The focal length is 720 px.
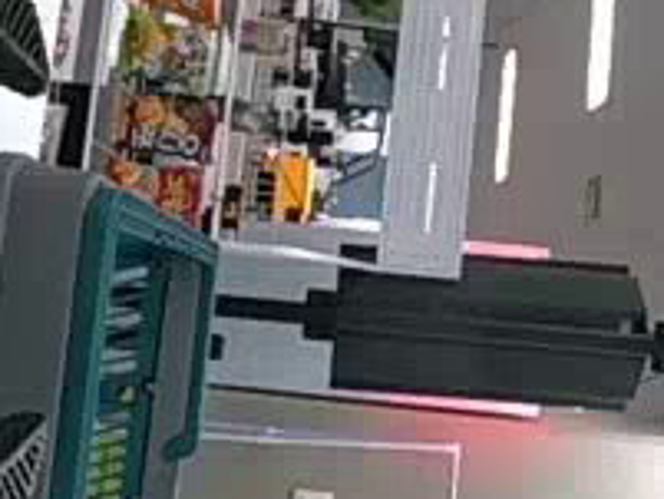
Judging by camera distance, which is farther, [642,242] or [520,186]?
[520,186]

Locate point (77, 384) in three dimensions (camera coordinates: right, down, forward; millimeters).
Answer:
(-108, 57, 301)

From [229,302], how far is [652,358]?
937 millimetres

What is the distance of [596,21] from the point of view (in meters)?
4.471

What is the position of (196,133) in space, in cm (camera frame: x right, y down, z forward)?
(-31.1, -26.7, 164.6)

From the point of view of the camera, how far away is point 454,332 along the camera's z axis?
157.5 centimetres

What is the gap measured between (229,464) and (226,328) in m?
0.434

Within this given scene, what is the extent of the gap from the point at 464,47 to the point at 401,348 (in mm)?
718

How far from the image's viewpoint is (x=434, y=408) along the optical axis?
2.345m

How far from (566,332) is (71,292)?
1420mm

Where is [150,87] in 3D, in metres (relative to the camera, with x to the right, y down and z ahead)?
(-0.413, -0.369, 1.625)

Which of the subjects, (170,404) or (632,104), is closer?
(170,404)

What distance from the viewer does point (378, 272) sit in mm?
1670

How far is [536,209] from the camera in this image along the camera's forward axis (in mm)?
5037

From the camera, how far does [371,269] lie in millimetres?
1670

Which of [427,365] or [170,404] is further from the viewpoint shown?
[427,365]

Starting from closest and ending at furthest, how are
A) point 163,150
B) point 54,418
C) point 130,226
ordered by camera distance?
1. point 54,418
2. point 130,226
3. point 163,150

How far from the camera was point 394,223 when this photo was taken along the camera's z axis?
166.4 cm

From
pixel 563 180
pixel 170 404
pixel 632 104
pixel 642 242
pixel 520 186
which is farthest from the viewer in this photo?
pixel 520 186

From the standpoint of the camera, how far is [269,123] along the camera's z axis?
4.751 ft

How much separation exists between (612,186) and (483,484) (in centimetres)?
228.6

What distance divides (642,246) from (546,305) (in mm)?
2187

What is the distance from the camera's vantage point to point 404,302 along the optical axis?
160.8cm
